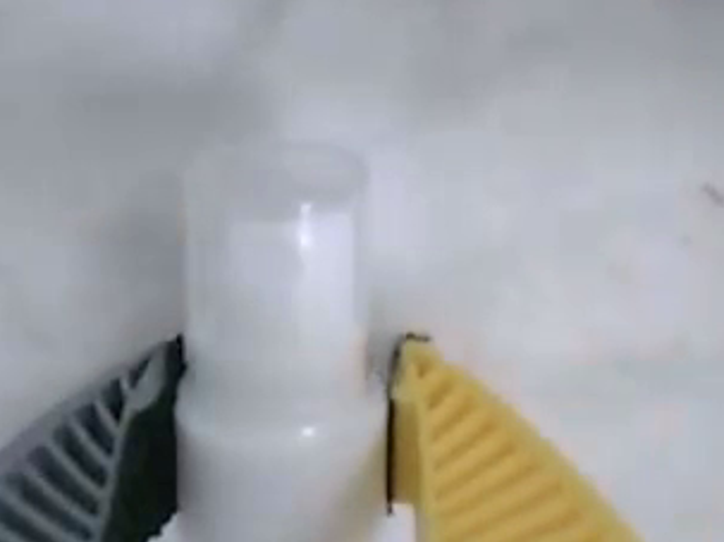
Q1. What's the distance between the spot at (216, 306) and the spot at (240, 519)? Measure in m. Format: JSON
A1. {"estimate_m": 0.023}

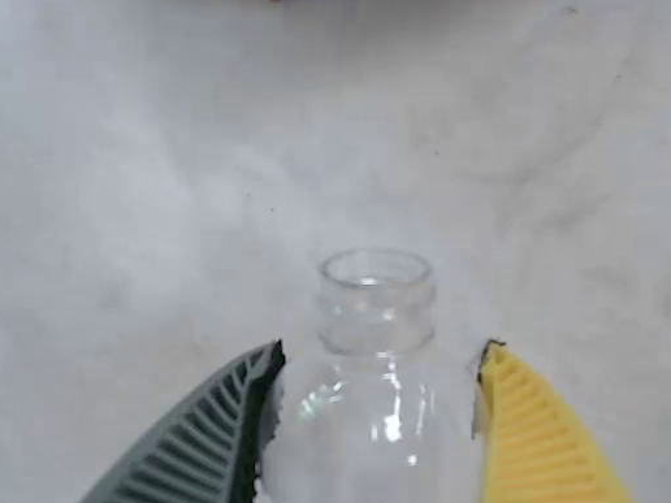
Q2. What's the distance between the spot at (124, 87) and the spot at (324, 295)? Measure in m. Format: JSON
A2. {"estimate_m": 0.082}

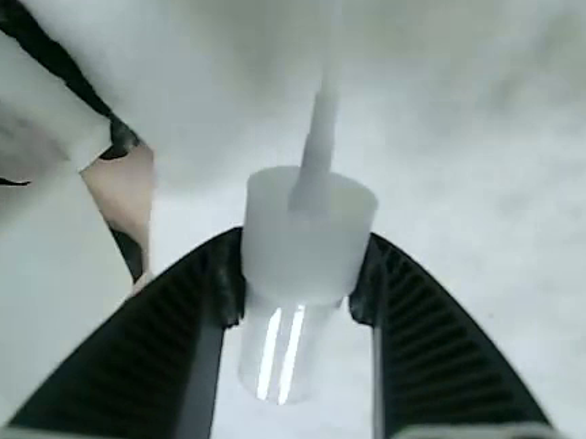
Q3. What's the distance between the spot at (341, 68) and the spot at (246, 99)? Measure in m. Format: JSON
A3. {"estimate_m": 0.032}

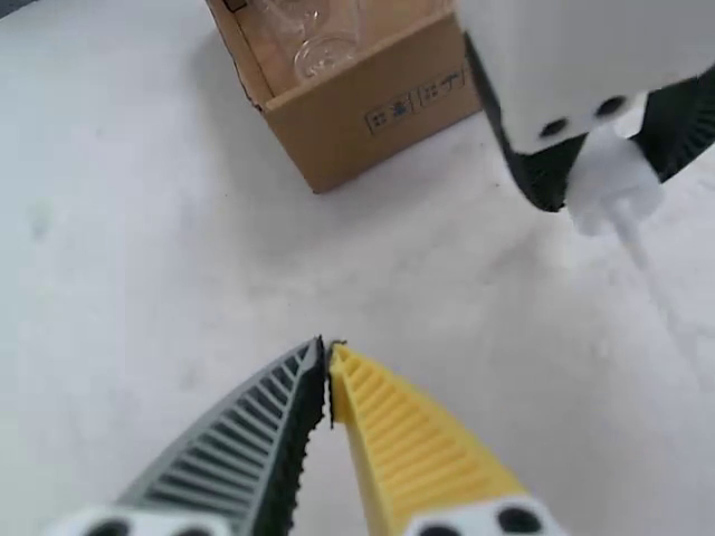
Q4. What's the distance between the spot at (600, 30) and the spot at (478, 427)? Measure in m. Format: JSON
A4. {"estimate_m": 0.120}

